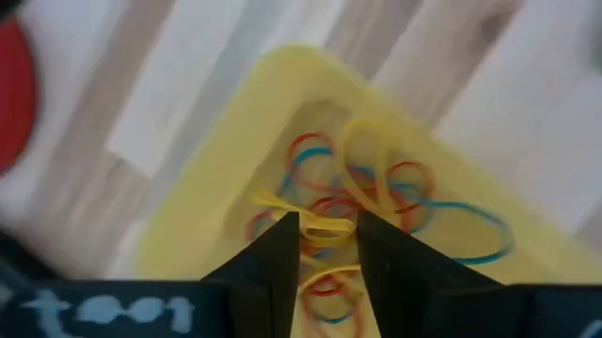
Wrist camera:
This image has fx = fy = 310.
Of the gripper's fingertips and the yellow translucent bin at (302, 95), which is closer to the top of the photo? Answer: the yellow translucent bin at (302, 95)
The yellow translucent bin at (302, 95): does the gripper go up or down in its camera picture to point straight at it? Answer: up
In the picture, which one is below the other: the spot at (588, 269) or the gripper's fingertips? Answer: the spot at (588, 269)
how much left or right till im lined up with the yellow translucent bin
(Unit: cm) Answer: left: 1.1 centimeters
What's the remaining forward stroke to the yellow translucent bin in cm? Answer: 8.8 centimeters
